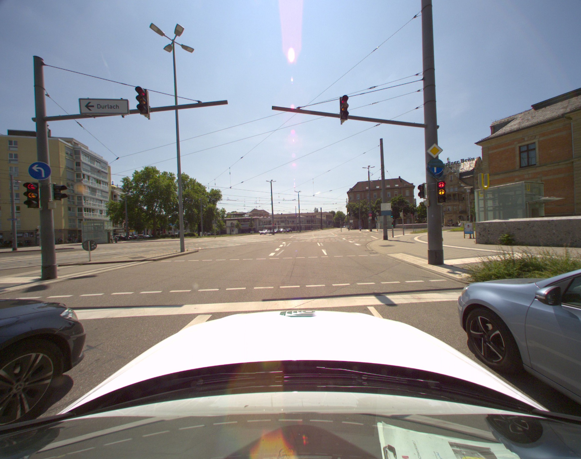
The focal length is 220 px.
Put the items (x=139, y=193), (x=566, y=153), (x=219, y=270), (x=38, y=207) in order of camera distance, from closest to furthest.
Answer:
(x=219, y=270) → (x=566, y=153) → (x=38, y=207) → (x=139, y=193)

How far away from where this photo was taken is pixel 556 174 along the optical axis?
848 inches

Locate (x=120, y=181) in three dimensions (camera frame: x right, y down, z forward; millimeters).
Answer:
(-46699, -12383, 58361)

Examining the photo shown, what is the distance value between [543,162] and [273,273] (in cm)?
3119

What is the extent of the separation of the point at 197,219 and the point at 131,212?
17.8 metres

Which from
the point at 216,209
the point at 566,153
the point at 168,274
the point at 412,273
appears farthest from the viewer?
the point at 216,209

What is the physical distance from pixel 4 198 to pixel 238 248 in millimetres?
61851

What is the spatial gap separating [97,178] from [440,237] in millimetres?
78230

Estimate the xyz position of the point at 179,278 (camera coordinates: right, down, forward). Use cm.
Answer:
(-365, 159, 691)

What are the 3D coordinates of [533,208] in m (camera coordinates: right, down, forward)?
(19.13, -1.59, 17.42)

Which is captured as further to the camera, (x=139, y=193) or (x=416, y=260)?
(x=139, y=193)

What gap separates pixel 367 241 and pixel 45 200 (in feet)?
217

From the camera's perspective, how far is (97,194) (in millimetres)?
58381

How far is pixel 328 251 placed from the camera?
1410 centimetres

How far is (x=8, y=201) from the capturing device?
147 ft

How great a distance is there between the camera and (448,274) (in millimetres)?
6743

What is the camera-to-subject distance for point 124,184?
6022 cm

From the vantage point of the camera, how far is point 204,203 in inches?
2730

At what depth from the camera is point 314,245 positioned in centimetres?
1914

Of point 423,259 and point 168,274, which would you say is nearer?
point 168,274

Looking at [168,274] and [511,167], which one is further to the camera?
[511,167]

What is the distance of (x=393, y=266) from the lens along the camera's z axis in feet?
27.3

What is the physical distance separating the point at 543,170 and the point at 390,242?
753 inches
